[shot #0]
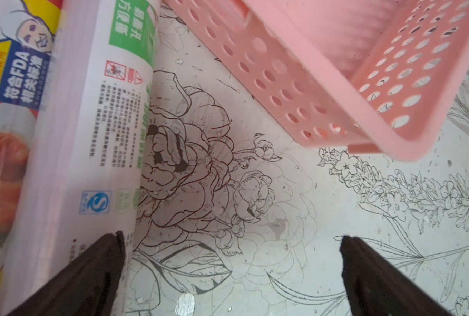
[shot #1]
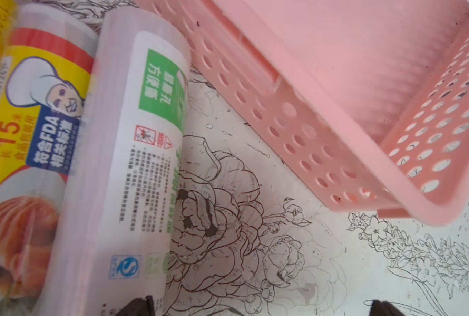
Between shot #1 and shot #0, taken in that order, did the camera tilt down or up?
Down
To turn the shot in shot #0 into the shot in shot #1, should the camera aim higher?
Yes
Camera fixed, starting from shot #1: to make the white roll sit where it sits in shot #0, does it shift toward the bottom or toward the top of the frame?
Toward the top
